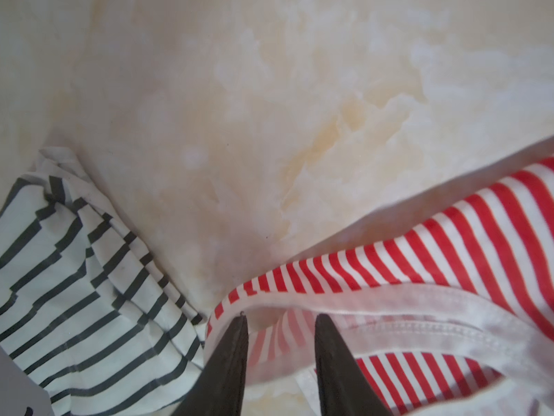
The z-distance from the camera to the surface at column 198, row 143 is 0.127 meters.
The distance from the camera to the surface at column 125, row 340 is 0.165 meters.
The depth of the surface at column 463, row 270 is 0.104 meters.
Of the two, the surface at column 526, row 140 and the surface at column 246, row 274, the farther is the surface at column 246, row 274.
